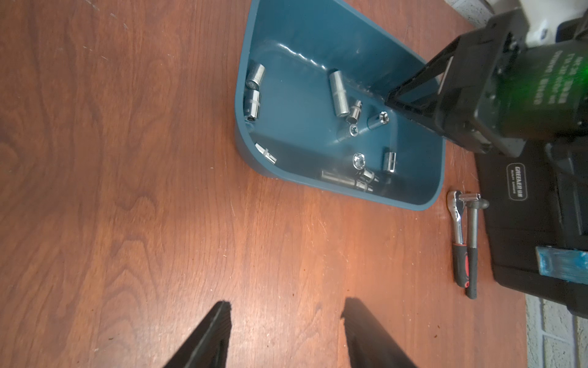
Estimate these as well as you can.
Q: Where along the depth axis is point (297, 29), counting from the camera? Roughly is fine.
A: Approximately 218mm.
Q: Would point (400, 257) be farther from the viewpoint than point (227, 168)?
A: yes
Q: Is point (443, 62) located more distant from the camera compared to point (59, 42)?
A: yes
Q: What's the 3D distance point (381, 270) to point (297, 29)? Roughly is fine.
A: They're about 295mm apart.
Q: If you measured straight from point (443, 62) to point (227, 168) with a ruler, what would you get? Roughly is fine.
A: Best guess: 230mm.
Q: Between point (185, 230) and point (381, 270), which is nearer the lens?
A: That's point (185, 230).
